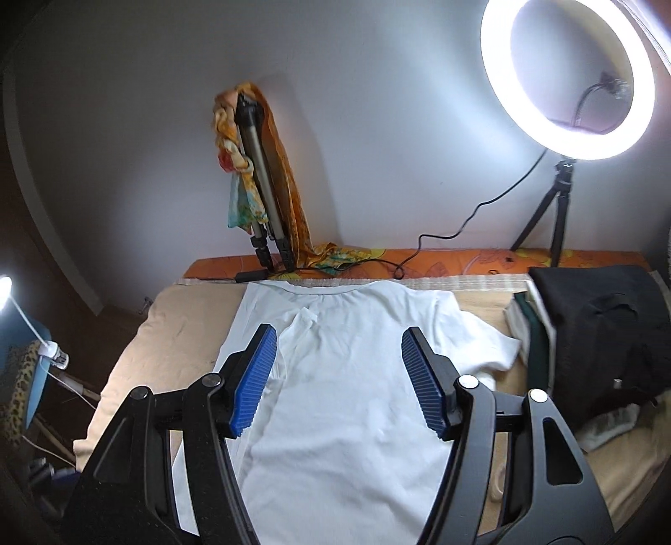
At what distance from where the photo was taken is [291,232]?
0.423 metres

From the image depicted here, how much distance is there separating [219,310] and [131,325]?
3.100 feet

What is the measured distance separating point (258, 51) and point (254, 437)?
55.2 centimetres

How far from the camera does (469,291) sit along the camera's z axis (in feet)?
1.090

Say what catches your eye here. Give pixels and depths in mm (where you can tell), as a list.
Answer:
- orange scarf (285, 180): 368 mm
- lit ring light (566, 79)

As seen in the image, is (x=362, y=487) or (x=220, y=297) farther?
(x=220, y=297)

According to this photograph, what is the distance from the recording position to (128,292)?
848 mm

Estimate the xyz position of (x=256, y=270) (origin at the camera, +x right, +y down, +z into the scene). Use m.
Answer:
(-0.151, 0.007, 0.477)

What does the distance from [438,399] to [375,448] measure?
0.568 ft

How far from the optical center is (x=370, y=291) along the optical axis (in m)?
0.372

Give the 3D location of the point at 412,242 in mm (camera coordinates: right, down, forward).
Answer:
(147, -45, 477)

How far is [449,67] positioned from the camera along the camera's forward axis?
10.88 inches

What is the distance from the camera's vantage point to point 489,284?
33.3 centimetres

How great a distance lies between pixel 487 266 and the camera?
1.275ft

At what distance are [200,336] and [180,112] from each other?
1.454ft

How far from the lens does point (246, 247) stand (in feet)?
1.828

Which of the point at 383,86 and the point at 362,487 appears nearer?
the point at 362,487
